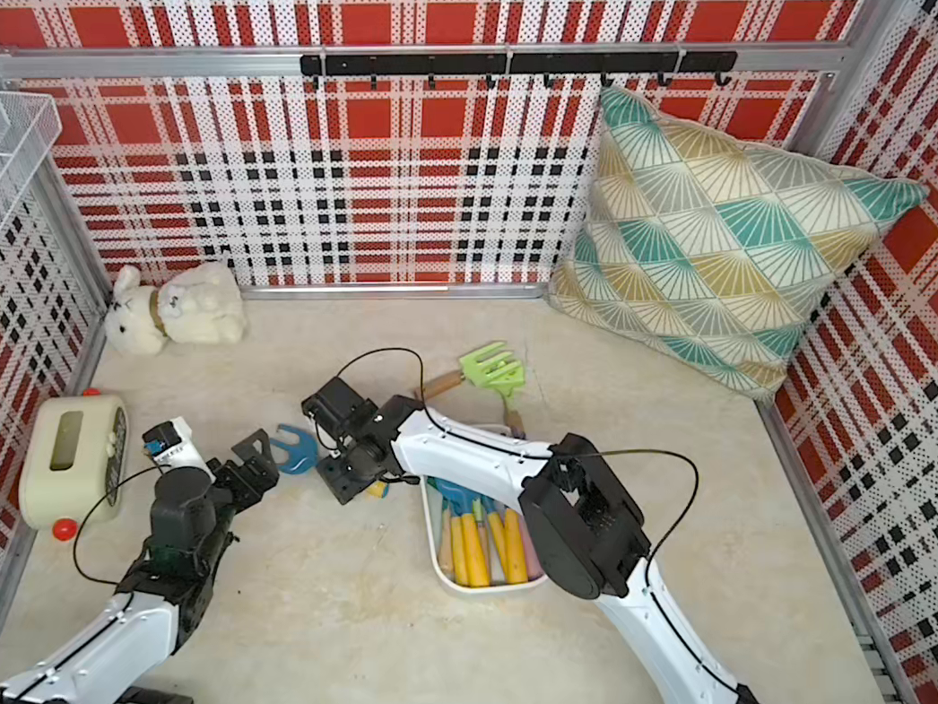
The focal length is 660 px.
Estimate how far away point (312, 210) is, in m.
1.162
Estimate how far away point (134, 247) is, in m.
1.217
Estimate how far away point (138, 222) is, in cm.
117.7
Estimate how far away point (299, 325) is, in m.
1.208
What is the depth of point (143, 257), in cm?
123.5
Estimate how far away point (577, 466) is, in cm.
59.6
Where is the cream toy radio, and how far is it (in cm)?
(73, 471), 89.2 cm
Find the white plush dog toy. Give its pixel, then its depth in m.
(204, 303), 1.067 m
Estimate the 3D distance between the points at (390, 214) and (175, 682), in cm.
79.7
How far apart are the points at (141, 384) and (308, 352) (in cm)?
28.5
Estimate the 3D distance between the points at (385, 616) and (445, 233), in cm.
67.9
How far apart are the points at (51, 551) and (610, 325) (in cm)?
93.6
